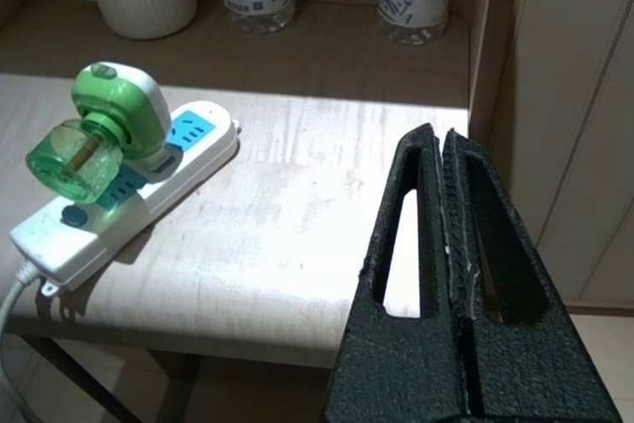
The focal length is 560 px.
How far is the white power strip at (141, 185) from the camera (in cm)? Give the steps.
Real span ~ 16.8 cm
Endpoints: (35, 264), (231, 120)
Span in the image = sqrt((231 - 35)**2 + (264 - 120)**2) = 243 px
Distance = focal length * real span / span in the image = 560 * 16.8 / 243 = 38.7 cm
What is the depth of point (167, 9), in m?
0.56
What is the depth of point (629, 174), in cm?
80.2
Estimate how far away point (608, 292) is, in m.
1.13
